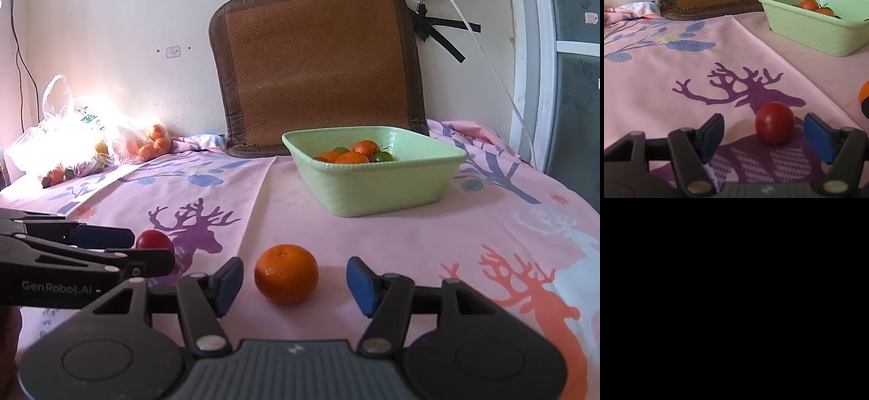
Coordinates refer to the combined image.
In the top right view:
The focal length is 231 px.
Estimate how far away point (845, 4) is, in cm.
39.2
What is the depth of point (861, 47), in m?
0.310
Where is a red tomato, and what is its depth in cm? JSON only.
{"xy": [775, 122], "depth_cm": 14.6}
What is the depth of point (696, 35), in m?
0.315
